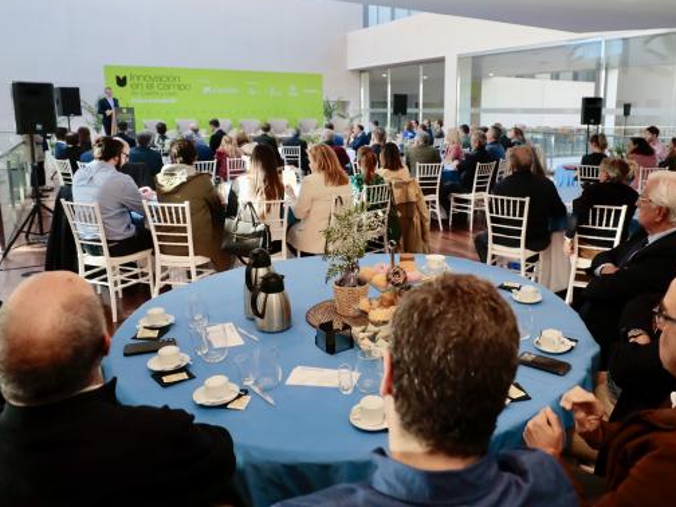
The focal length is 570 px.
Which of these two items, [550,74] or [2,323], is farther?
[550,74]

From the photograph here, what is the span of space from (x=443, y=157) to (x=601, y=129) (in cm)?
324

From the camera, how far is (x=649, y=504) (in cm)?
103

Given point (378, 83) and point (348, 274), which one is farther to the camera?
point (378, 83)

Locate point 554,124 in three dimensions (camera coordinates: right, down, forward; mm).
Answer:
(4432, -2638, 11140)

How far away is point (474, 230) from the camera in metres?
7.58

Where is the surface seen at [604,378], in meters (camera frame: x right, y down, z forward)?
(1.11, 0.52, 2.32)

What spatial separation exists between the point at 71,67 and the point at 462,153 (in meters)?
10.2

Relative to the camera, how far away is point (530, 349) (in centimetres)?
201

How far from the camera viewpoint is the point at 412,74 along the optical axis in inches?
595

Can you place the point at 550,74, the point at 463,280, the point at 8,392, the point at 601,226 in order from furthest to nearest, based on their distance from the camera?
the point at 550,74, the point at 601,226, the point at 8,392, the point at 463,280

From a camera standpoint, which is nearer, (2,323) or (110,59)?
(2,323)

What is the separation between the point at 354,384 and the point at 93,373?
763 millimetres

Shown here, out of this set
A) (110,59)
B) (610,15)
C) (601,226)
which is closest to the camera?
(601,226)

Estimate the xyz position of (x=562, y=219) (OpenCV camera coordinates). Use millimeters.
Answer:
(1895, -287, 4631)

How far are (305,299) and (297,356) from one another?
0.57 m

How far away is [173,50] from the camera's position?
14871 millimetres

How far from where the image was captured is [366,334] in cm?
193

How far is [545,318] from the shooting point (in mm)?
2286

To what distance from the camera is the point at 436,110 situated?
13927mm

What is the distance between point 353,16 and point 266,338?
16.4 m

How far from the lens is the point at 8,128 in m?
13.5

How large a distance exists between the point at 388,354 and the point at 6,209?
22.6ft
